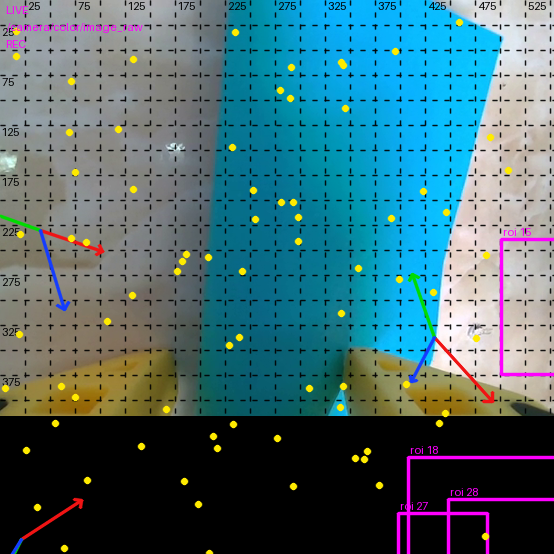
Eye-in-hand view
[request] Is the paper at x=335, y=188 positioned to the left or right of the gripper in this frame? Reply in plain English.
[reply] The paper at x=335, y=188? right.
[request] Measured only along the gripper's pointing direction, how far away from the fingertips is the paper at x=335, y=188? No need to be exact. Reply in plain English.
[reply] Around 0.02 metres to go.
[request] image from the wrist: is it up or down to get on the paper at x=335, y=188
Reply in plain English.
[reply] Needs to go up.
